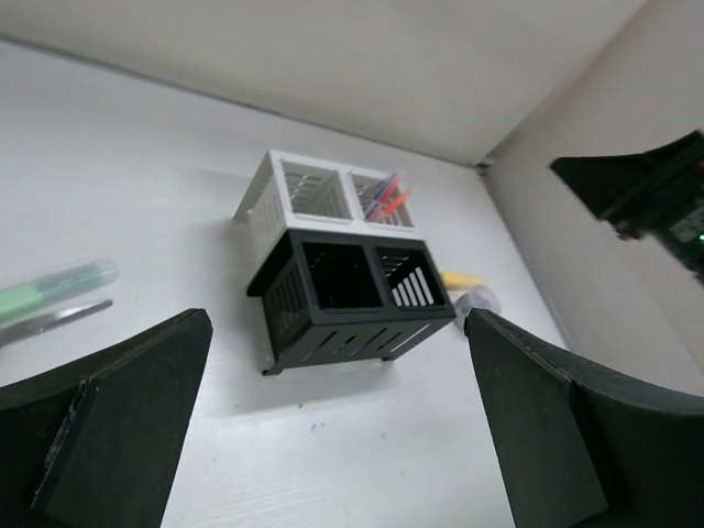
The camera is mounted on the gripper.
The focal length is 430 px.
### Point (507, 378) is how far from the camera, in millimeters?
Looks like 113 mm.

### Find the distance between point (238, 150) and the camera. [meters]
About 0.639 m.

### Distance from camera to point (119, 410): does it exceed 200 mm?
No.

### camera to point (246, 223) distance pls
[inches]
Point (246, 223) sits about 22.3 in away.

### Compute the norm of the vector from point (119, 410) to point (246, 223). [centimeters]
Around 49.1 cm, point to point.

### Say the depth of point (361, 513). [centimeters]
It's 44.5 cm away.

